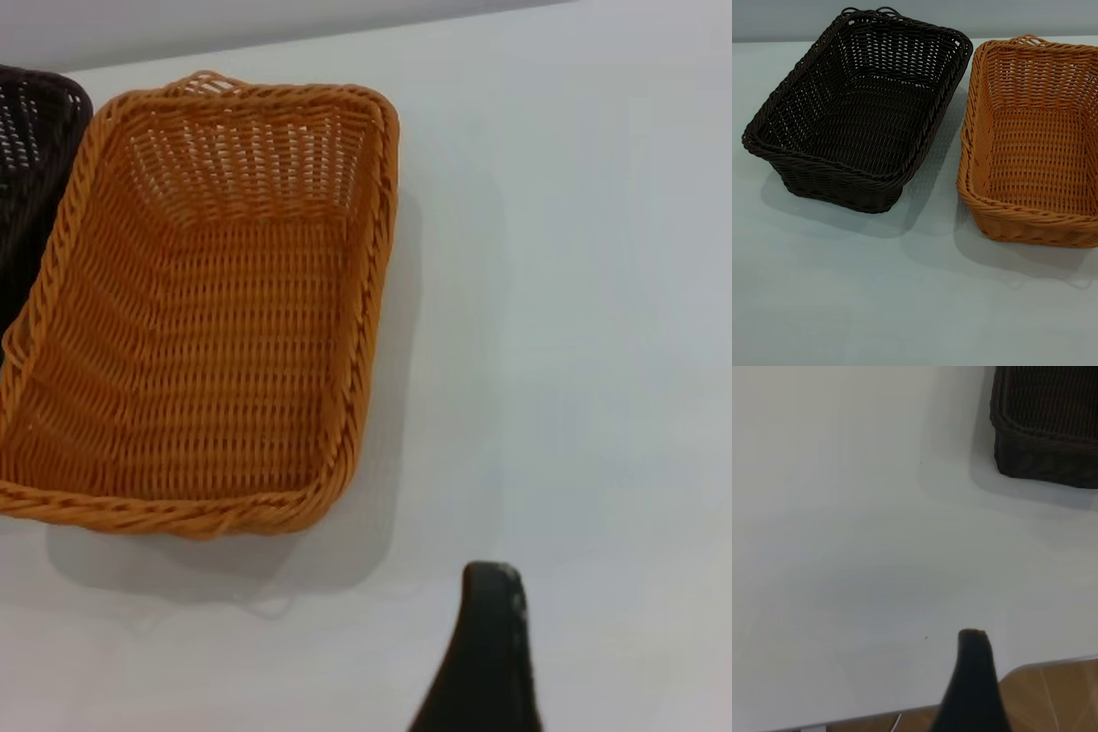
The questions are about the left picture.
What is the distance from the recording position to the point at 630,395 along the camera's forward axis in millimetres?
526

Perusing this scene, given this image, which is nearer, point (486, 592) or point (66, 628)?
point (486, 592)

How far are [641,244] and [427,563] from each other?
0.816ft

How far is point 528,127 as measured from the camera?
65.3 cm

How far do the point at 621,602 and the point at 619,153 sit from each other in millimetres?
314

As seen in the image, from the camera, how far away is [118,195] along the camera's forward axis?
0.597 metres

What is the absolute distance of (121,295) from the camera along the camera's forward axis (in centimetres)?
58.3

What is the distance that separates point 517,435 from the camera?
522 millimetres

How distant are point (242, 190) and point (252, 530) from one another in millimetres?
284

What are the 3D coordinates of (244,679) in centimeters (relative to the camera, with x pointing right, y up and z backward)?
(-6.1, -15.8, -47.0)

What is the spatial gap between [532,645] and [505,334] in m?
0.188

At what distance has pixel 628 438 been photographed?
51.2 centimetres

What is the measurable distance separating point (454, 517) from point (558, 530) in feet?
0.182

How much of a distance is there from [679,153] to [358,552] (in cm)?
34.7

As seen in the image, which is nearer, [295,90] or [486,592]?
[486,592]

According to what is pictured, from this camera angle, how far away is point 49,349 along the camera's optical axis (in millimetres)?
514

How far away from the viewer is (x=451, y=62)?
69.9 cm

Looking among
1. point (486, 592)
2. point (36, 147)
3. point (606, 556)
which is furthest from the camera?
point (36, 147)

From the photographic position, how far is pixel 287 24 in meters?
0.780

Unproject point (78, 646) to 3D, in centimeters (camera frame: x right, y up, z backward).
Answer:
(-15.0, -14.7, -49.2)

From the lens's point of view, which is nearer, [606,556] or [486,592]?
[486,592]

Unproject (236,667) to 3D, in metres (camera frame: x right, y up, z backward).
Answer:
(-0.065, -0.153, -0.474)

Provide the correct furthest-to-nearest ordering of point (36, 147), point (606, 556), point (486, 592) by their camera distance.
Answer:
1. point (36, 147)
2. point (606, 556)
3. point (486, 592)
